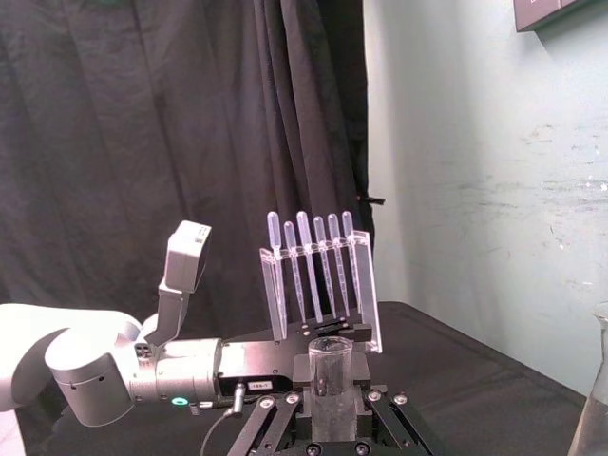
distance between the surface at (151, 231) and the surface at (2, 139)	45.7 cm.
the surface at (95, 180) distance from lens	108.2 cm.
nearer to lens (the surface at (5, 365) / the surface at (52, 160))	The surface at (5, 365).
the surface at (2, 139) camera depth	101.8 cm.
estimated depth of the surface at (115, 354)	32.4 cm.
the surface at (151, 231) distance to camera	113.5 cm.
